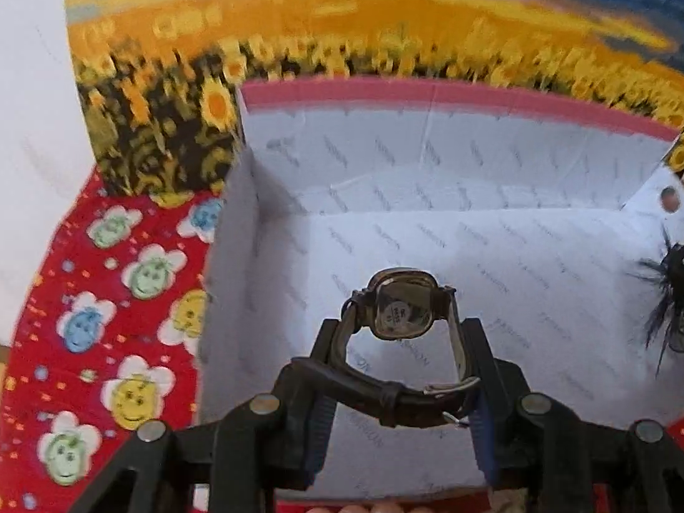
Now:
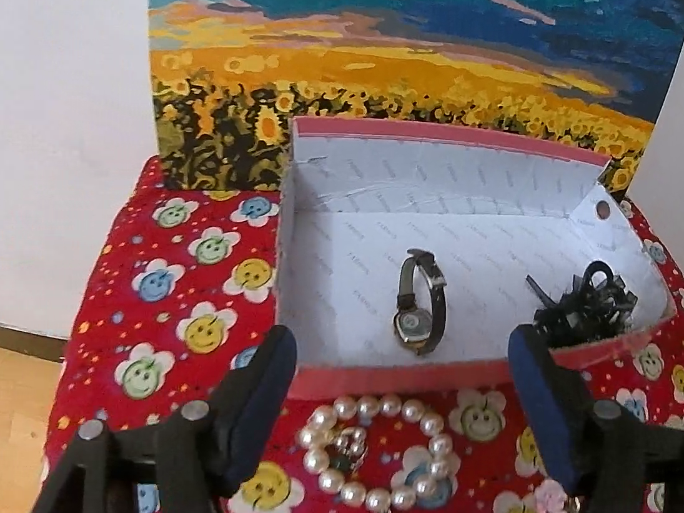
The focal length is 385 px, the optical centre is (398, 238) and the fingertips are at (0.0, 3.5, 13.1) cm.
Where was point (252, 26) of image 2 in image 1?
out of view
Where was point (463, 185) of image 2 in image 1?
[492, 169]
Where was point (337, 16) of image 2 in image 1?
out of view
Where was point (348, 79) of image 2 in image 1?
[321, 28]
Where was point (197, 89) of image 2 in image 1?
[123, 65]
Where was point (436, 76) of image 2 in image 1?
[446, 19]
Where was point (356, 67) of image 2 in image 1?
[331, 12]
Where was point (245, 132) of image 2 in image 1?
[188, 116]
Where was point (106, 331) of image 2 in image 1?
[31, 391]
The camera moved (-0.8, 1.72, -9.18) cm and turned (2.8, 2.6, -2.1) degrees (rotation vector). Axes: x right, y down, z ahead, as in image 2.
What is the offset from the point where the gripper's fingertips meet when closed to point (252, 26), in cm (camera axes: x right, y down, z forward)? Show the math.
In image 1: out of view, so can't triangulate
Depth ≈ 23.7 cm
Right of the camera ≈ -10.8 cm
Down from the camera ≈ -15.6 cm
Offset = (right, down, depth) - fingertips = (-10.8, -15.6, 23.7) - (0.0, 3.5, 13.1) = (-10.8, -19.1, 10.6) cm
Between the fingers? no
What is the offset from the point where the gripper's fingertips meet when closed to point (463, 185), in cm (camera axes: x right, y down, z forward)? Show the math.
In image 1: (492, 169)
Lens distortion: too large to triangulate
Depth ≈ 32.4 cm
Right of the camera ≈ 5.6 cm
Down from the camera ≈ -4.6 cm
Offset = (right, down, depth) - fingertips = (5.6, -4.6, 32.4) - (0.0, 3.5, 13.1) = (5.6, -8.1, 19.3) cm
Between the fingers? no
